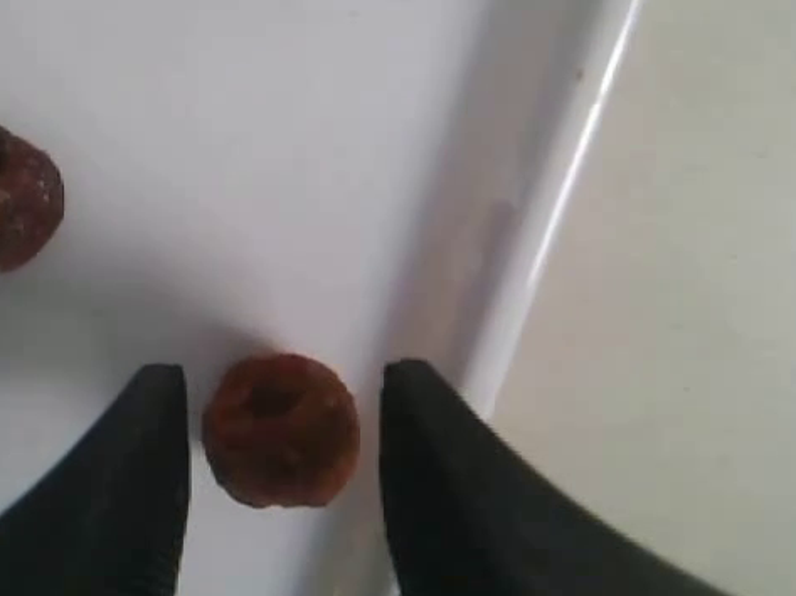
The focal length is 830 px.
1. Find the gripper displacement, left-right and up-down in the camera view, that aligns it with the tray seen at x=307, y=56.
0.4 cm to the right / 4.7 cm up
2. How far forward, along the gripper's axis, is the tray seen at x=307, y=56 from the tips of the jaws?
3.4 cm
